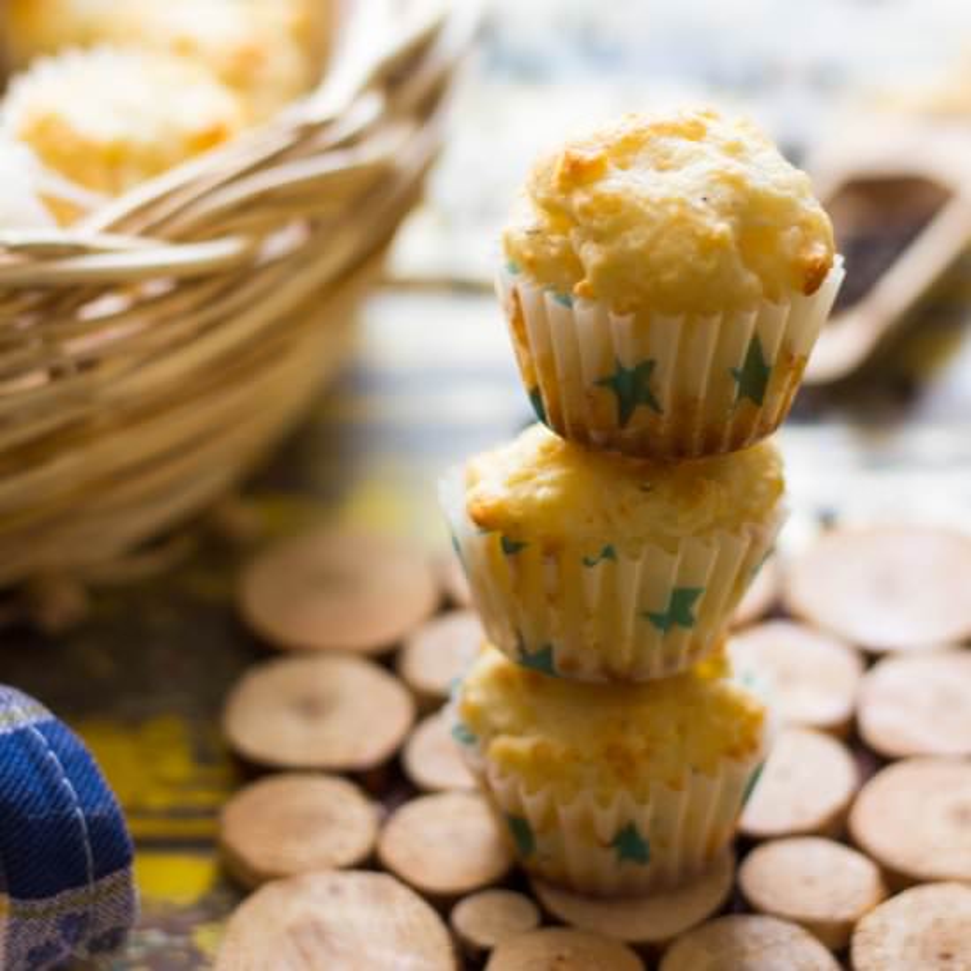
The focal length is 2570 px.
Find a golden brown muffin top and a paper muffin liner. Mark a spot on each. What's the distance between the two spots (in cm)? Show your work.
Golden brown muffin top: pixel (673, 216), depth: about 34.4 cm
Paper muffin liner: pixel (661, 368), depth: about 34.9 cm
Offset across the image: about 2.0 cm
Depth offset = 34.9 - 34.4 = 0.5 cm
Straight-line distance = sqrt(offset across the image^2 + depth offset^2) = sqrt(2.0^2 + 0.5^2) = 2.1 cm
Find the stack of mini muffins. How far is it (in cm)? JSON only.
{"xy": [638, 493], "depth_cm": 36.4}
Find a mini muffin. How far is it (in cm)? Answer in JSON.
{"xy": [666, 285], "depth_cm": 34.3}
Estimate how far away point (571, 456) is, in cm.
37.0
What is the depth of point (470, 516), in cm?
36.8
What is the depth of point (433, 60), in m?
0.465
